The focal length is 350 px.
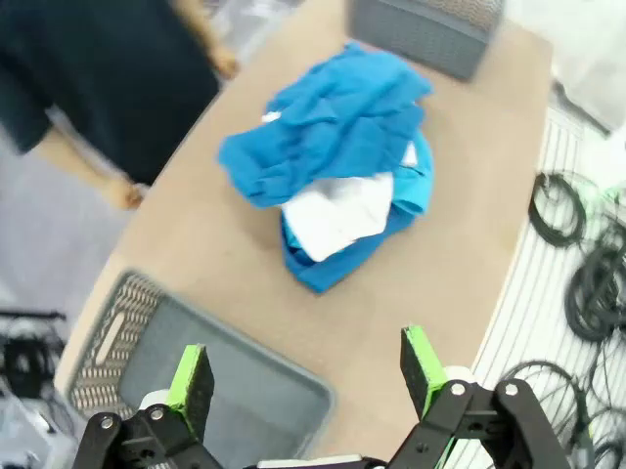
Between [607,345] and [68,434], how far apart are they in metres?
2.087

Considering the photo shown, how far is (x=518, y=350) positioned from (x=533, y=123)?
450 millimetres

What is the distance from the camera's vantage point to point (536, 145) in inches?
22.27

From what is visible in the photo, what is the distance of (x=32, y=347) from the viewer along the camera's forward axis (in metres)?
1.346

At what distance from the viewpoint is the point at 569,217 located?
0.666 meters

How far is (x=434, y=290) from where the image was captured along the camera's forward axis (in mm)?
500

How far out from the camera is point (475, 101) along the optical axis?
1.961 ft

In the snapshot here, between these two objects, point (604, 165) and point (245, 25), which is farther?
point (245, 25)

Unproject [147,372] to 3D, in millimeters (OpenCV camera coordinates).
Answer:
(-255, 210, 475)

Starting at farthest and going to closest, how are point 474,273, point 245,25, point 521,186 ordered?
point 245,25 > point 521,186 > point 474,273

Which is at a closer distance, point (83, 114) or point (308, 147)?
point (308, 147)

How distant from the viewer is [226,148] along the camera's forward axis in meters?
0.447

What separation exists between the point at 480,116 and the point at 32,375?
210.3cm

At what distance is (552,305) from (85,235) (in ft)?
6.189

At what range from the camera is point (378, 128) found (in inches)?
15.19

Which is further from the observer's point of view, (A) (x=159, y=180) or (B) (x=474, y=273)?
(A) (x=159, y=180)

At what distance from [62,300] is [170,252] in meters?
1.387

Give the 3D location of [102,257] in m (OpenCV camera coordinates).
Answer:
(-1.011, 0.101, 1.486)

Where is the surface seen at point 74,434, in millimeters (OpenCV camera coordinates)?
(-1145, 951, 1223)

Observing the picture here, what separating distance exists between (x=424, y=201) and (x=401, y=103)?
0.431ft

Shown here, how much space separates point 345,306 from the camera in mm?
499

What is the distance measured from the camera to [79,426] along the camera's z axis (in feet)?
4.058

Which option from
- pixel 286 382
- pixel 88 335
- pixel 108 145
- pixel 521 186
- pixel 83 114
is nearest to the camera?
pixel 88 335
